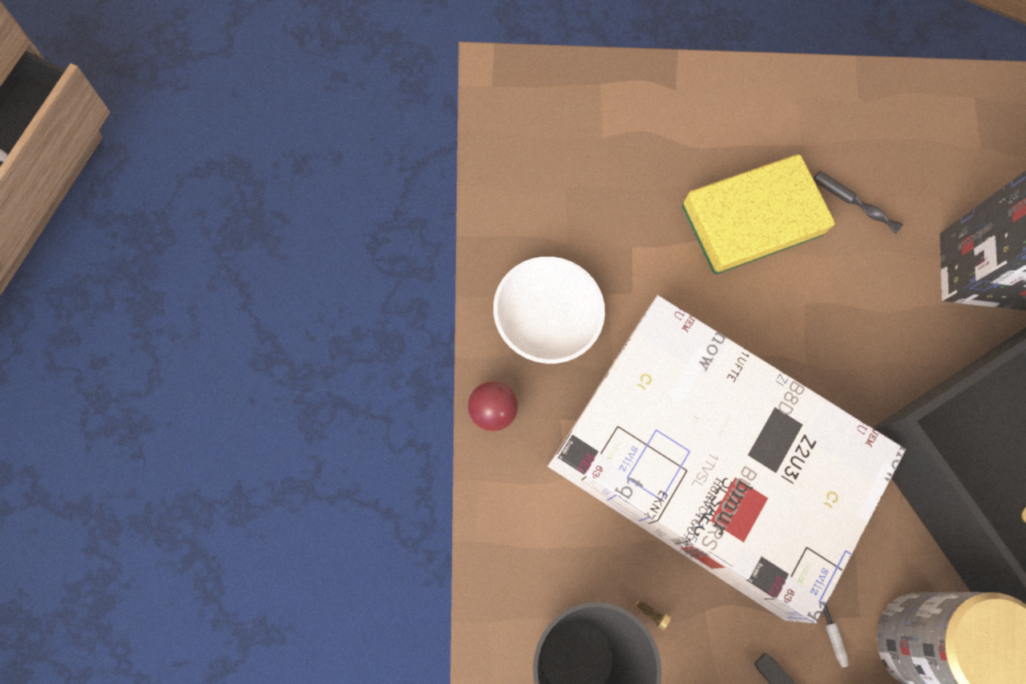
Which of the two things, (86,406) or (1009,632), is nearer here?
(1009,632)

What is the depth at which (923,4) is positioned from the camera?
6.191 feet

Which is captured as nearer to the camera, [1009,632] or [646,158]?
[1009,632]

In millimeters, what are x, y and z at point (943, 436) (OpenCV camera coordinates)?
(355, 78, 745)

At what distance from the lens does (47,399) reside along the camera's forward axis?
1.551 metres

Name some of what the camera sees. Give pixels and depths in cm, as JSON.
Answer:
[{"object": "box", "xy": [729, 462], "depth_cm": 66.5}, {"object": "bolt", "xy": [653, 614], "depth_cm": 68.6}]

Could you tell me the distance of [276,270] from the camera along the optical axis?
164.0 centimetres

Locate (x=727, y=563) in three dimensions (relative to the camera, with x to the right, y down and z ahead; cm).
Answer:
(15.3, 15.8, 64.5)

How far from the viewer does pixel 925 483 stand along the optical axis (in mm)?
693

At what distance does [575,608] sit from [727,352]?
0.228m

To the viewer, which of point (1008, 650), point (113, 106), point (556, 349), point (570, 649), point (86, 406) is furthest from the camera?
point (113, 106)

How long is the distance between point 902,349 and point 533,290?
317mm

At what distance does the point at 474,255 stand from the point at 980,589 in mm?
480

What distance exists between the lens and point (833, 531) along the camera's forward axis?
65.7 cm

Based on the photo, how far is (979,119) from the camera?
2.727 ft

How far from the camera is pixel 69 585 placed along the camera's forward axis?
147.4 cm

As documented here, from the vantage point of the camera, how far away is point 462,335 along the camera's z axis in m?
0.744

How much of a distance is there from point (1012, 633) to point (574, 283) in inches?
15.77
